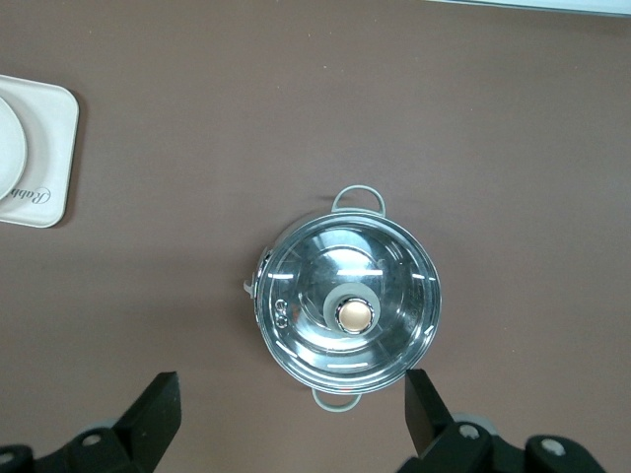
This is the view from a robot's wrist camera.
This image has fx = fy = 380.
**Tell me the distance from the viewpoint to the point at (502, 362). (Unit: meters)**
Approximately 0.650 metres.

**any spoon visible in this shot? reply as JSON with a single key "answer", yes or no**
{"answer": "no"}

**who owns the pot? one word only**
Unknown

**Which has the larger depth value, the pot at pixel (347, 306) or the point at (468, 322)?**
The point at (468, 322).

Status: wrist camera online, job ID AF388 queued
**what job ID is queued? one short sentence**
The queued job ID is AF388.

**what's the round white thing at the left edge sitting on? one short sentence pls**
It's sitting on a white tray with rounded corners.

**how far away is the point at (70, 163) from the camera in this shot
(Unit: meters)**
Approximately 0.591 metres.

